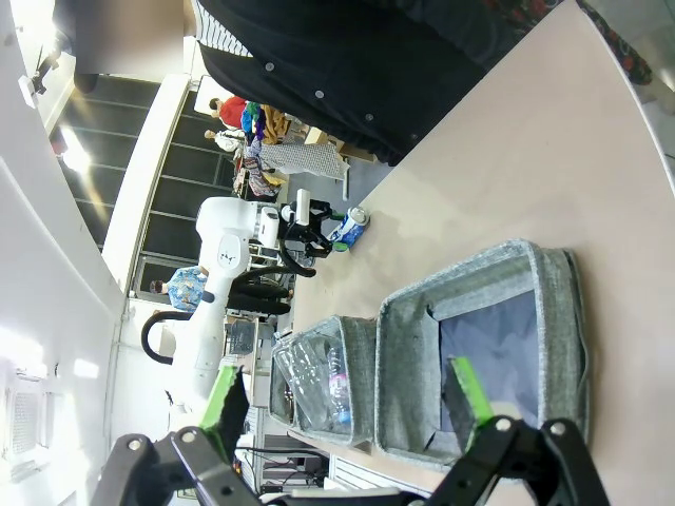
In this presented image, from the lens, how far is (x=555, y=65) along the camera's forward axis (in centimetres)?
37.5

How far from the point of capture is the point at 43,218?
8.172ft

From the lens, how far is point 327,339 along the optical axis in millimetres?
849

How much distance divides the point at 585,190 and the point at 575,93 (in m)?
0.12

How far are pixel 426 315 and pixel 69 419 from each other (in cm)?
416.1

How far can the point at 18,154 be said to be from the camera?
192.6cm

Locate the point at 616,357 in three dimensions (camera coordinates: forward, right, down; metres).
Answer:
(0.270, 0.250, 0.088)

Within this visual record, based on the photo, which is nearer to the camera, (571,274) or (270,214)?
(571,274)

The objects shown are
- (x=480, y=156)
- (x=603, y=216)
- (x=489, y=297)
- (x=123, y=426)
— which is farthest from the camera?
(x=123, y=426)

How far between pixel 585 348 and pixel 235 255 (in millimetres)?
670

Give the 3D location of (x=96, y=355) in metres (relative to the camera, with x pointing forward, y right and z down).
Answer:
(4.072, -3.095, 1.224)

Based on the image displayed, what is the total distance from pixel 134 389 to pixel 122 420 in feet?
1.73

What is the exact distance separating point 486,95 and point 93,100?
277.81 inches

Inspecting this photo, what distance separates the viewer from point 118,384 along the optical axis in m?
4.86

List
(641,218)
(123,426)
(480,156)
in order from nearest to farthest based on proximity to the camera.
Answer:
(641,218)
(480,156)
(123,426)

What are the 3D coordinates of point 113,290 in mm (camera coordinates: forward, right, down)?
(4740, -3198, 431)

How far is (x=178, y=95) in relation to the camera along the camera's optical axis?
6.14m

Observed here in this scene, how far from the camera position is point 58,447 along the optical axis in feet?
8.70

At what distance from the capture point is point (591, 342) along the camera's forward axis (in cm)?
30.1

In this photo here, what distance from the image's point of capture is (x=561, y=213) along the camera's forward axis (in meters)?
0.36

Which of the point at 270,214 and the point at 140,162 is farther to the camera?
the point at 140,162

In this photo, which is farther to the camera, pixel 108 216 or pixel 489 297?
pixel 108 216

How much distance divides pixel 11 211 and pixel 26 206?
9.31 inches
